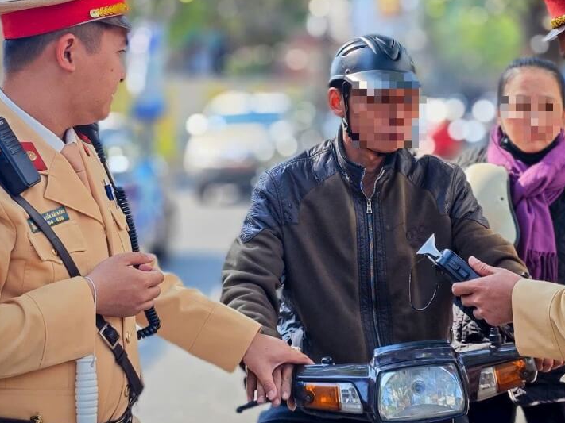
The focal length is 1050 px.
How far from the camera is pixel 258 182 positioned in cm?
341

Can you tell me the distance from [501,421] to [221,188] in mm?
23072

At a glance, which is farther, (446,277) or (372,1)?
(372,1)

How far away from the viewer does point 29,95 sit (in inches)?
115

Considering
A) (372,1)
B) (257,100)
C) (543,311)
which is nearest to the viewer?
(543,311)

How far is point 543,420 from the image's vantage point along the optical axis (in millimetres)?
4041

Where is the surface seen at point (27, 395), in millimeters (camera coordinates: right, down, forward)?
(-649, 471, 2734)

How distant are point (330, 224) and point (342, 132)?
0.32 meters

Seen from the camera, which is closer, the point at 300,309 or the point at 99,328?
the point at 99,328

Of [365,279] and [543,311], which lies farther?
[365,279]

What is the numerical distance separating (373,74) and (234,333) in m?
0.88

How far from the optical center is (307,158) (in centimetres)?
347

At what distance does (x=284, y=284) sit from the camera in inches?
136

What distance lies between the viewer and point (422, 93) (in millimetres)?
3238

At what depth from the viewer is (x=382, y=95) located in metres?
3.17

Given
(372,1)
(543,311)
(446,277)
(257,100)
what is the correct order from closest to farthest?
(543,311) < (446,277) < (257,100) < (372,1)

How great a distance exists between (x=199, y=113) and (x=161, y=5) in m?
7.52

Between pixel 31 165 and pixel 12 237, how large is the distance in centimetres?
21

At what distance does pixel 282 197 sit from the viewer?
3359mm

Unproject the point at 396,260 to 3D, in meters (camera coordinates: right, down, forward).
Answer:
(0.36, 0.15, 3.29)

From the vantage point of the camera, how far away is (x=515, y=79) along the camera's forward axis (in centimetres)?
428

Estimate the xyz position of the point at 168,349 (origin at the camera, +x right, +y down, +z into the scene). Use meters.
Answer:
(-1.05, 1.28, 9.79)

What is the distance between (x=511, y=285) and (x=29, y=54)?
144cm
